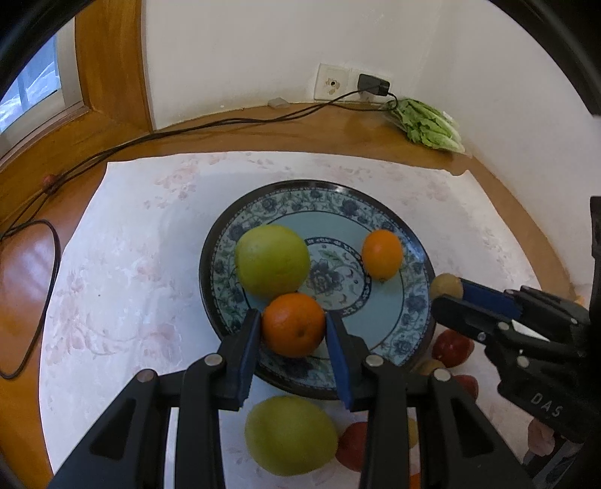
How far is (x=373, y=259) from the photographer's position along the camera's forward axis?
0.505 feet

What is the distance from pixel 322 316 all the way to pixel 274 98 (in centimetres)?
42.4

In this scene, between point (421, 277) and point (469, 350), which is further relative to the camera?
point (421, 277)

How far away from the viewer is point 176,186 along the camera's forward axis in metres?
0.204

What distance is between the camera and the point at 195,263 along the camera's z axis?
0.522 ft

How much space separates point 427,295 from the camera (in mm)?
154

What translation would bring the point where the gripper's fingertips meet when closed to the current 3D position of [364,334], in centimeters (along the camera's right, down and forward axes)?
(4.8, 1.6, 1.2)

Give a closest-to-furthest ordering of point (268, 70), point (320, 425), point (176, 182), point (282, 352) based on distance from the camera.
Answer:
point (320, 425)
point (282, 352)
point (176, 182)
point (268, 70)

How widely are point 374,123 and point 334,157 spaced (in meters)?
0.215

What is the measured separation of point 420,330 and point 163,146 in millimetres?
360

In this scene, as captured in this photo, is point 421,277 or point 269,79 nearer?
point 421,277

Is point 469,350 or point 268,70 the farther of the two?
point 268,70

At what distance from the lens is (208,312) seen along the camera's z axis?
0.121m

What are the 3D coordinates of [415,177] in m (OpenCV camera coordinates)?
(0.173, -0.113, 0.282)

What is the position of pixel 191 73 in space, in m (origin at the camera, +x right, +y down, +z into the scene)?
(-0.157, -0.285, 0.248)

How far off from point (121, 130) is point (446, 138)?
0.606 metres

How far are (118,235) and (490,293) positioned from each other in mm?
290

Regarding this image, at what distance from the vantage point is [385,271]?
0.504 ft

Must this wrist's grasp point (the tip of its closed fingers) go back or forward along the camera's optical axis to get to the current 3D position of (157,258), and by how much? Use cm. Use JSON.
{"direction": "forward", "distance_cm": 2.5}

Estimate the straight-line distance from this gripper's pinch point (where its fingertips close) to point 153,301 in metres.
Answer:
0.096

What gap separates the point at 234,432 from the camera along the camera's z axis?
0.330ft

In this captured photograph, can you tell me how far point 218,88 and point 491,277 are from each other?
482mm

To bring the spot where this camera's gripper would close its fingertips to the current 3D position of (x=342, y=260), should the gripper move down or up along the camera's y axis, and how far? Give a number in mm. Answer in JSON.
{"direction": "up", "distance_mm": 32}

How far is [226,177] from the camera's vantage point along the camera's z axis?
222mm

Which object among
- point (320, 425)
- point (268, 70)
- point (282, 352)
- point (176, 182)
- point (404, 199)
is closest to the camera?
point (320, 425)

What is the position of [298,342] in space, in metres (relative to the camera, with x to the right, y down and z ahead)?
(0.003, 0.041, 0.106)

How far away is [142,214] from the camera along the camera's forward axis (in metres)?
0.178
